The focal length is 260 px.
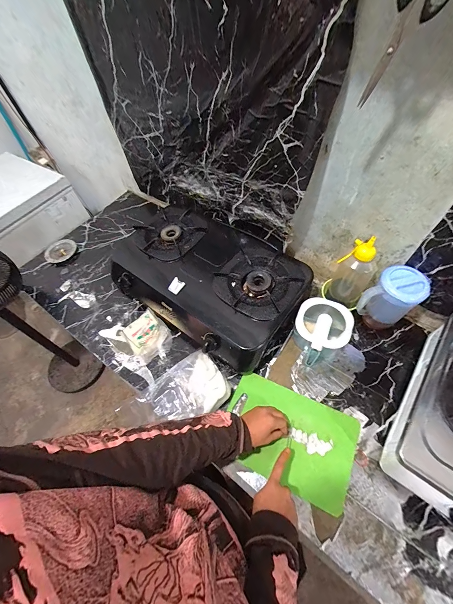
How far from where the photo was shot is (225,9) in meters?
0.49

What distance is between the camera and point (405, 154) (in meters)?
0.49

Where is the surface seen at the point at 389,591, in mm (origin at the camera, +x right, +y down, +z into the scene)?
(300, 531, 482)

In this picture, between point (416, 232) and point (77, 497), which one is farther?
point (416, 232)

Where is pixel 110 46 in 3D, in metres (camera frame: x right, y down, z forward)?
(-0.335, -0.736, 0.756)

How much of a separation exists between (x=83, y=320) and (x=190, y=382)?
1.463 ft

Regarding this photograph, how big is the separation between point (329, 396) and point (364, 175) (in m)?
0.52

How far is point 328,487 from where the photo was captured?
564 mm

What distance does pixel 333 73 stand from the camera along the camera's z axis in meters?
0.46

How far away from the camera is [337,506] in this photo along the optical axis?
21.56 inches

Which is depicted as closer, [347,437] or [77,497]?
[77,497]

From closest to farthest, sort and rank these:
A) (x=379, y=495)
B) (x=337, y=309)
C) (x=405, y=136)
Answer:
(x=405, y=136)
(x=379, y=495)
(x=337, y=309)

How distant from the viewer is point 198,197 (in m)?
0.95

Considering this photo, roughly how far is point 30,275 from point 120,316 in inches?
19.15

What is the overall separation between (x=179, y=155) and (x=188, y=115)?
15.6cm

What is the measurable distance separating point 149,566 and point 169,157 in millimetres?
1004

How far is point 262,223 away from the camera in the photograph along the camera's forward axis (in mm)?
847

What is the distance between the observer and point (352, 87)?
458 millimetres

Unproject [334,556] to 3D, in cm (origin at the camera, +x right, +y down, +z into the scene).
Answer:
(20.9, 49.5, 51.0)

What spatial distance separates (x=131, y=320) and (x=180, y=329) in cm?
17.1

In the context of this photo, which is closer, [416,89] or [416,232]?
[416,89]

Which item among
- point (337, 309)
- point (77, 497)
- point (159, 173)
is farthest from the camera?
point (159, 173)

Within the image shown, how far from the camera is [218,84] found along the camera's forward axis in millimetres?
608
